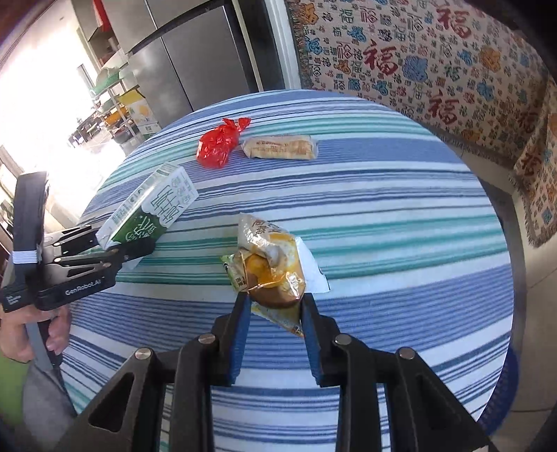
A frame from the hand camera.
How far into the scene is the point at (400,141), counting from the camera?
Around 25.9 cm.

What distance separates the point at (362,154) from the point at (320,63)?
Around 60.4 cm.

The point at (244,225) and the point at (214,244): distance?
Around 9.2 cm.

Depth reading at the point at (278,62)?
Around 61.8 cm.

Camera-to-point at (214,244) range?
Around 21.3 cm.

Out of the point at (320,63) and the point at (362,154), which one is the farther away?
The point at (320,63).

